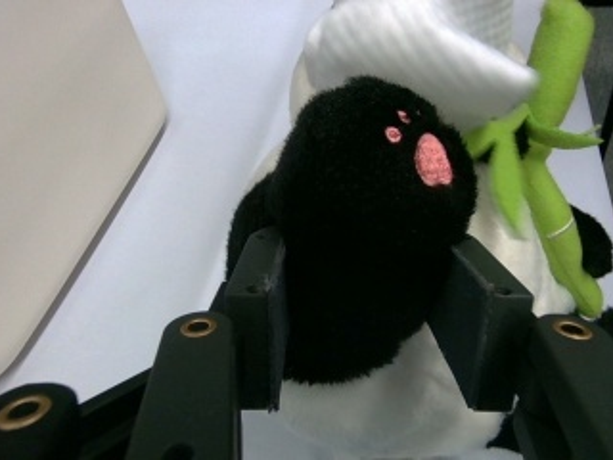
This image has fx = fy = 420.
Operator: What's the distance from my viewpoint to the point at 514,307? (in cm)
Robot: 6.7 centimeters
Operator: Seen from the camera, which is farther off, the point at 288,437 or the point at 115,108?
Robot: the point at 115,108
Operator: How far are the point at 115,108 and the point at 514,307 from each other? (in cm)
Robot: 27.6 centimeters
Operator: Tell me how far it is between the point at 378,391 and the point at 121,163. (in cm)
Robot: 24.5 centimeters
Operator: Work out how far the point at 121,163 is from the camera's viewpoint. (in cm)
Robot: 28.8 centimeters
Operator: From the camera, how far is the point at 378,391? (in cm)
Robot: 11.3 centimeters
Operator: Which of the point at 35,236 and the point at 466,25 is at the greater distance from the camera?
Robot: the point at 35,236
